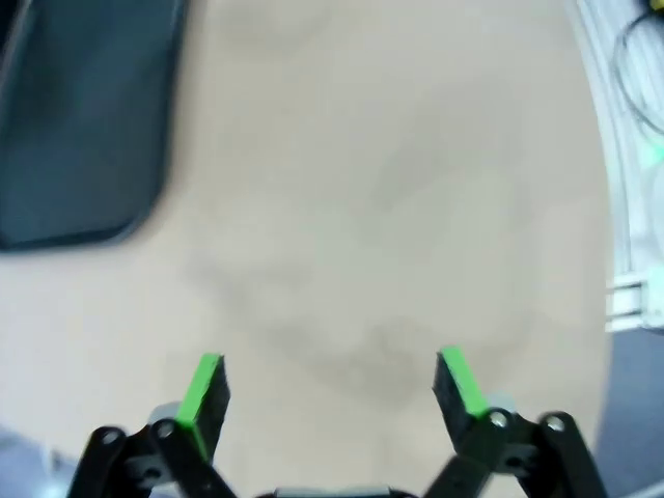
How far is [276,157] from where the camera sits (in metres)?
0.227

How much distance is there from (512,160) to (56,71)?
39.6 cm

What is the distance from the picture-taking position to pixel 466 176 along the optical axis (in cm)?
21.0

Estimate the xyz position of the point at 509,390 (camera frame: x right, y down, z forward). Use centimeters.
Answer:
(11.1, 8.3, 20.5)

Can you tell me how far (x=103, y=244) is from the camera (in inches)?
9.17

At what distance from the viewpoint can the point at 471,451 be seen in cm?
7.9

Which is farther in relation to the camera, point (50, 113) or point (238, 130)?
point (50, 113)

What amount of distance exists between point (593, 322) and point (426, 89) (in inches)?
7.18

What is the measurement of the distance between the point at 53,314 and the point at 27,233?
0.080 meters

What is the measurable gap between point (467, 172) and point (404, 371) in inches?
4.90

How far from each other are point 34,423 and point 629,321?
63.3 centimetres

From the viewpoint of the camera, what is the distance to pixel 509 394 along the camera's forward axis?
0.205 metres

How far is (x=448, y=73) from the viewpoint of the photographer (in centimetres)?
20.9

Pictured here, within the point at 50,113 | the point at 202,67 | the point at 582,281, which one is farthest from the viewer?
the point at 50,113

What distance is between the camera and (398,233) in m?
0.216

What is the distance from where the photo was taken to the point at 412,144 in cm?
21.4

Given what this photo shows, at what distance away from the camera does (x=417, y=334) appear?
8.44 inches

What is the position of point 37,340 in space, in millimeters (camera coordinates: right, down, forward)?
(-269, 77, 263)

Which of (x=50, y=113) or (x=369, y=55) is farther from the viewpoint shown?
(x=50, y=113)

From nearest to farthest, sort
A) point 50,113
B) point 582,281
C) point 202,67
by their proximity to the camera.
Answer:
point 582,281 → point 202,67 → point 50,113

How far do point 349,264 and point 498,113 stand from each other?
0.434 ft

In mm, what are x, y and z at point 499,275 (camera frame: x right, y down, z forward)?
(99, 11, 207)
